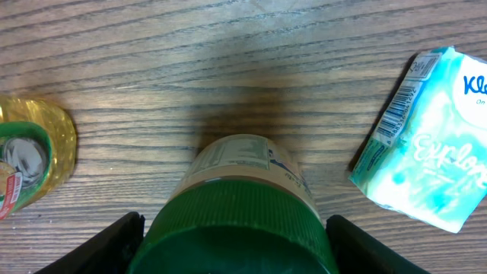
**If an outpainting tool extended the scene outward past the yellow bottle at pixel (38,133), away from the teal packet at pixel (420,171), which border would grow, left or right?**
left

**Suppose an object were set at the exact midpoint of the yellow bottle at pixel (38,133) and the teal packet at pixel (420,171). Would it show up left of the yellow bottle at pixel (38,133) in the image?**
no

